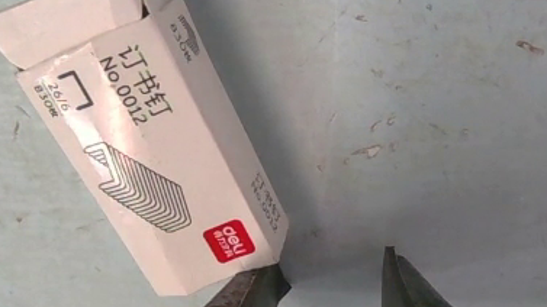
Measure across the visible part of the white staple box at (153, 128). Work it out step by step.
Actual size ≈ 3.1 cm
Edges: (76, 167), (225, 93)
Apparent size = sqrt((225 - 76)^2 + (167 - 93)^2) = 166 px
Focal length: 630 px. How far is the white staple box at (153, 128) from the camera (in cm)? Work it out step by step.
Depth = focal length * actual size / apparent size = 630 * 3.1 / 166 = 11.8 cm
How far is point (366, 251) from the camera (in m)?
0.15
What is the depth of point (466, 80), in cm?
12.9
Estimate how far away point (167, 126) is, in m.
0.11
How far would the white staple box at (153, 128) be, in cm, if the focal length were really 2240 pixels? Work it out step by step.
Depth = focal length * actual size / apparent size = 2240 * 3.1 / 166 = 41.8 cm
